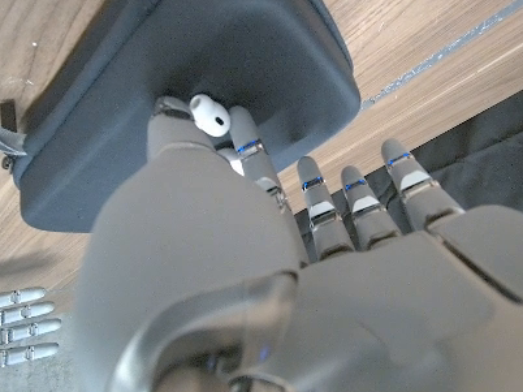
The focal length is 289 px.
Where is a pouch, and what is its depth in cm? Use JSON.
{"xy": [222, 32], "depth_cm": 12.0}
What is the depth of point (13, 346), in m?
0.350
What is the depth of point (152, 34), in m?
0.130
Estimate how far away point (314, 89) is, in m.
0.171
